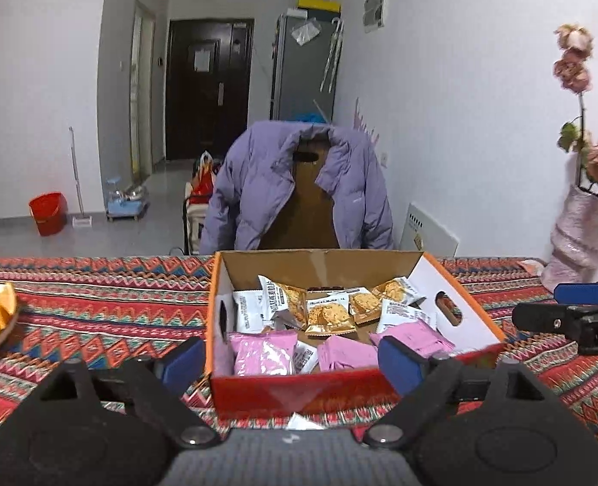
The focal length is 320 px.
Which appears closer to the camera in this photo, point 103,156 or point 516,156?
point 516,156

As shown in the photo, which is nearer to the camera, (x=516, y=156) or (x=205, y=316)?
(x=205, y=316)

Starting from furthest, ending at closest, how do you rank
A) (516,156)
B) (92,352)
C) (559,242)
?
(516,156), (559,242), (92,352)

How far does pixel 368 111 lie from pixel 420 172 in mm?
815

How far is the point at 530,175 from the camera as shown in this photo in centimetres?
76.6

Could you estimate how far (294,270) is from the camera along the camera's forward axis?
0.47 meters

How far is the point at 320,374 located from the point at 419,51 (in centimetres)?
161.0

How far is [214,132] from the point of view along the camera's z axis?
428.6cm

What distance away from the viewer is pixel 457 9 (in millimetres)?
957

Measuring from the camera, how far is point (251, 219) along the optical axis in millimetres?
1149

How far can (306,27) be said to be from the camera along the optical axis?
236.5 cm

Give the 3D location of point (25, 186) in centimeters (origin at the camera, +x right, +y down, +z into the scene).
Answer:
(-241.0, -55.1, 204.3)

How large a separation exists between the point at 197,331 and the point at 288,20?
2819 mm

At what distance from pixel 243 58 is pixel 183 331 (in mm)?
4420

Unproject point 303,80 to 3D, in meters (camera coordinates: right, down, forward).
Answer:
(0.040, -1.438, 2.596)

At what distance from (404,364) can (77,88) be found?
2.77m

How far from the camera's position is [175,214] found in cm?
261.7

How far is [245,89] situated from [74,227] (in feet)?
9.66

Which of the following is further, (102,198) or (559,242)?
(102,198)

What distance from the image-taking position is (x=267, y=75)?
4.02 metres

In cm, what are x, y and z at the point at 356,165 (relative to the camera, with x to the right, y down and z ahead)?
(20.0, -27.5, 110.2)

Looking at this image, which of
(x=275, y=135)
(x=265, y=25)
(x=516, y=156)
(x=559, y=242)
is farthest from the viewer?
(x=265, y=25)

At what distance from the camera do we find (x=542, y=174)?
2.349ft
